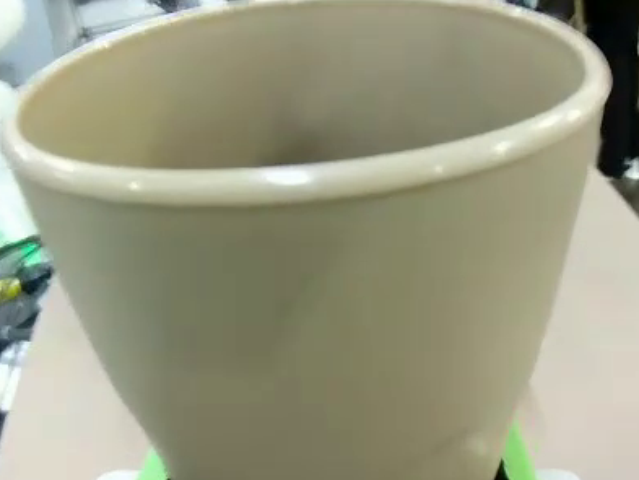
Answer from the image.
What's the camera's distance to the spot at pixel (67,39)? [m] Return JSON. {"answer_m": 3.695}
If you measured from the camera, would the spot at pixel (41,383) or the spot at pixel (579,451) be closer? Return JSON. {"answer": "spot at pixel (579,451)"}
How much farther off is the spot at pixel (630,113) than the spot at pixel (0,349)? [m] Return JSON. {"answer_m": 1.156}
